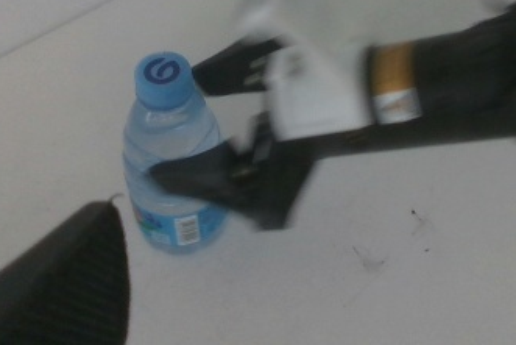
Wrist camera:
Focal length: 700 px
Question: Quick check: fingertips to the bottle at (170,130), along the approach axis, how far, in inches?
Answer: 10.1 in

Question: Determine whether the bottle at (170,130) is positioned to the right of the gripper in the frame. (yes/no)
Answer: no

